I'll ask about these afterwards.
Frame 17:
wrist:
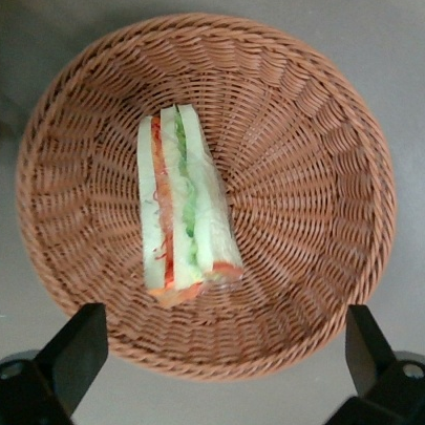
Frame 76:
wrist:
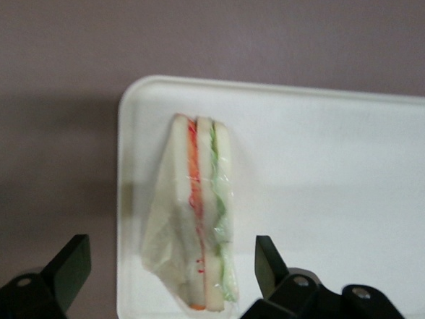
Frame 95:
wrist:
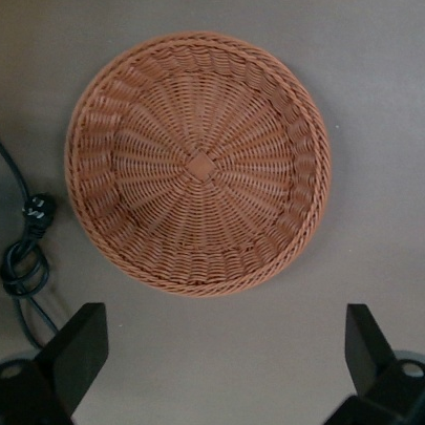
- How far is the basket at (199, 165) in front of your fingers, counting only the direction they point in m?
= 0.329
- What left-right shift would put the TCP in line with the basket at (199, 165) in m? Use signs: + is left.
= 0.057
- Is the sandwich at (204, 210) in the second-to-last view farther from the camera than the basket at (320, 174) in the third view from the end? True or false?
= false
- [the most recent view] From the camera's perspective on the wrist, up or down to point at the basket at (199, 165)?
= up
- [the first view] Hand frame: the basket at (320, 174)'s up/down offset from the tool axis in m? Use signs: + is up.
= 0.026
